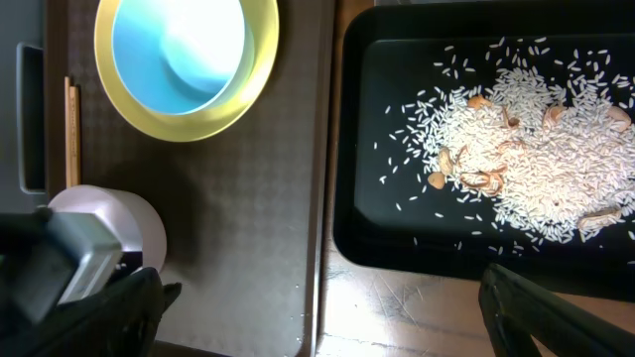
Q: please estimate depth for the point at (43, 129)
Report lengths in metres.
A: 0.334
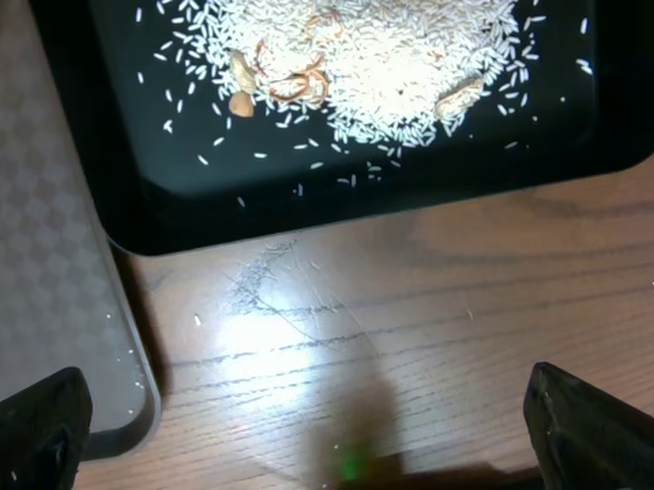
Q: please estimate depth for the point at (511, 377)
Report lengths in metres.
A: 0.288
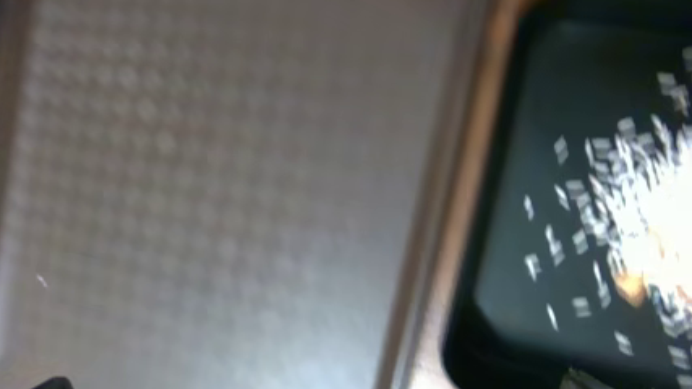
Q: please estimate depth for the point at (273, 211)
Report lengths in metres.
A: 0.296
